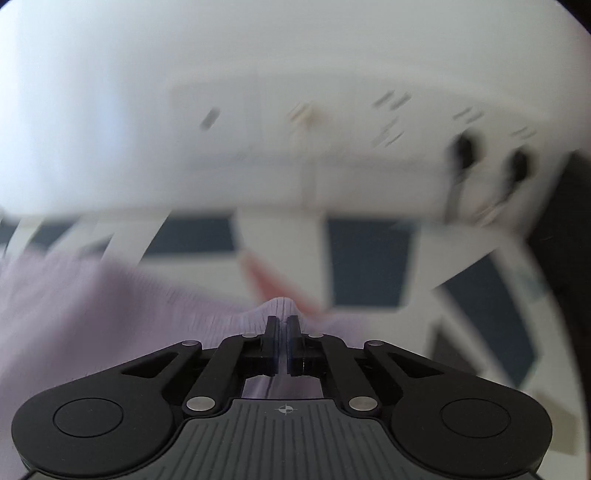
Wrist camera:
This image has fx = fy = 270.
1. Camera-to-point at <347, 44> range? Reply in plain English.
The camera is 177 millimeters from the point at <347, 44>.
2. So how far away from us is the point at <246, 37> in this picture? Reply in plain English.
Depth: 179 millimeters.
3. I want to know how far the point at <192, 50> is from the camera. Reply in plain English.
That's 186 millimeters.
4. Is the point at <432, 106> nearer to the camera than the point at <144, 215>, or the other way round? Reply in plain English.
I'd say the point at <432, 106>.
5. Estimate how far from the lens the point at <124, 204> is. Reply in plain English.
It's 310 millimeters away.
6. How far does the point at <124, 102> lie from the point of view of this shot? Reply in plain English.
219 millimeters or so.
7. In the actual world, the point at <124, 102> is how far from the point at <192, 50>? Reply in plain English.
I'd say 92 millimeters.
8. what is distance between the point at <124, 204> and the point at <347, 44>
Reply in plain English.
Looks like 310 millimeters.
